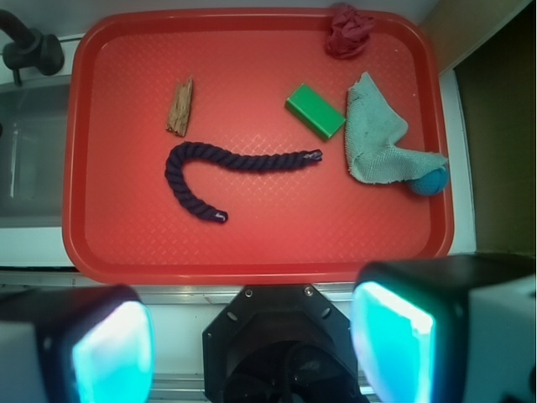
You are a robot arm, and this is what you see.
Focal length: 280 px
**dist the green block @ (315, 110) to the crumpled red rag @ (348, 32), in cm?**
8.9 cm

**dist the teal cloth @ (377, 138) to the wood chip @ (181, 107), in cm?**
20.5 cm

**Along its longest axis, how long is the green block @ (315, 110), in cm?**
5.9 cm

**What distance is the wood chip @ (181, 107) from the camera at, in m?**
0.282 m

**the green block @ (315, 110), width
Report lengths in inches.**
1.3 in

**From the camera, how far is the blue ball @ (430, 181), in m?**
0.258 m

